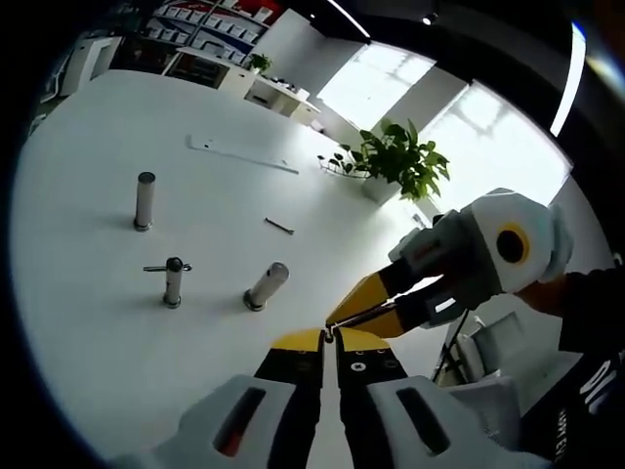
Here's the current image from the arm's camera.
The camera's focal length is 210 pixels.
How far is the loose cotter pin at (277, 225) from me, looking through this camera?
330 mm
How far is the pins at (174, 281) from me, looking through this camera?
122 mm
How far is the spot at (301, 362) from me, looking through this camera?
76 mm
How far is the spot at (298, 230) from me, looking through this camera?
360 mm
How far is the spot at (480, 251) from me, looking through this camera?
124 mm
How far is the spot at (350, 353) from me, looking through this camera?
82 mm
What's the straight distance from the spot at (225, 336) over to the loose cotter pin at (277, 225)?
202 mm
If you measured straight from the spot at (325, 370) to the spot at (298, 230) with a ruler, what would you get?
233 mm
